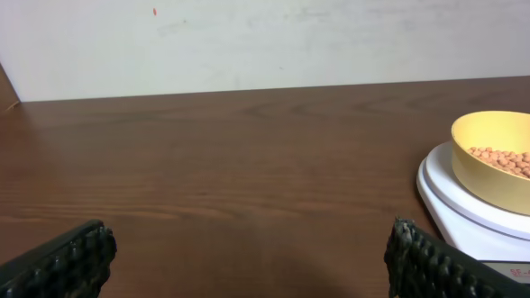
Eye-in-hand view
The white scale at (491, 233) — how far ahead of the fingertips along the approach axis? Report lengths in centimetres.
11.6 cm
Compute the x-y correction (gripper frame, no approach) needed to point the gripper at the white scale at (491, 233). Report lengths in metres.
right 0.205 m; down 0.111 m
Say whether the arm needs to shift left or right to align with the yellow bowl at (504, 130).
right
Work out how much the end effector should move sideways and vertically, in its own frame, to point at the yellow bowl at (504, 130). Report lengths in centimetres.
right 26.4 cm; down 5.6 cm
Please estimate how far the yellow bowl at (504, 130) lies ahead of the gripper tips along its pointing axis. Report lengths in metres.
0.205 m
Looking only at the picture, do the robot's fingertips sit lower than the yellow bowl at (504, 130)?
yes
